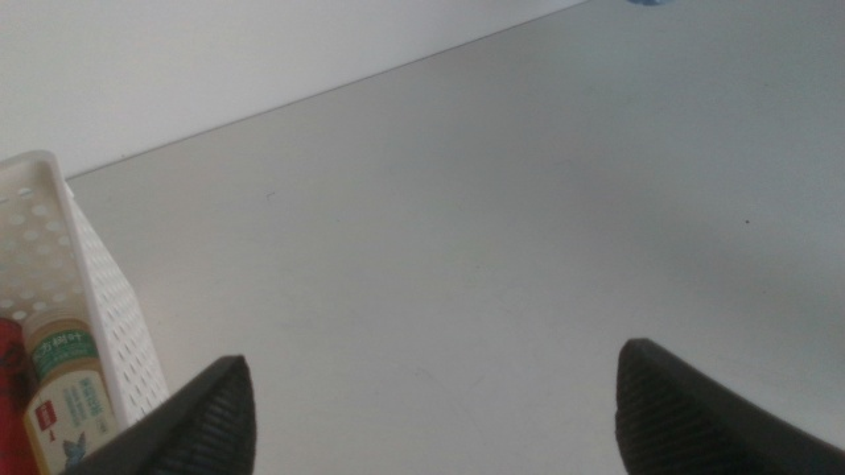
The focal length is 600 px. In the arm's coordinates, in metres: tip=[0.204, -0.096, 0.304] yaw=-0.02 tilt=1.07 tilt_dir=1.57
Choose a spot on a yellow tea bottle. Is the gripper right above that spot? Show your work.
Yellow tea bottle: pixel (66, 397)
Spot straight below the gripper: below the picture
Offset right in the picture ≈ -0.235 m
Offset up in the picture ≈ 0.114 m
Picture right, in the arm's axes = (cos(yaw), sin(yaw)) = (cos(-0.02), sin(-0.02)) = (1.000, -0.020)
Picture up, in the arm's axes = (-sin(yaw), cos(yaw)) = (0.020, 1.000)
Move = offset right * picture right + offset up * picture up = -0.235 * (1.000, -0.020) + 0.114 * (0.020, 1.000) = (-0.233, 0.119) m
Goal = tip + move = (0.204, -0.096) + (-0.233, 0.119) = (-0.029, 0.023) m
Length of the move = sqrt((-0.233)^2 + 0.119^2) = 0.262 m
Lined up (within 0.02 m)? 0.262 >= 0.02, so no
